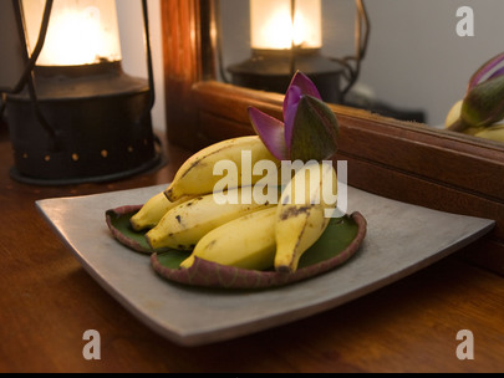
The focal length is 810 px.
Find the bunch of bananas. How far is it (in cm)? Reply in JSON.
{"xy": [243, 213], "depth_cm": 58.1}
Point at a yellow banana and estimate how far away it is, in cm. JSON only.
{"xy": [205, 216], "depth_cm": 56.9}
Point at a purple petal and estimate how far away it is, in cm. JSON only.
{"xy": [290, 113], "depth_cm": 55.1}
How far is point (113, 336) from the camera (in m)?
0.531
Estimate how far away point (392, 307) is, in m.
0.564
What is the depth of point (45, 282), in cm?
60.5
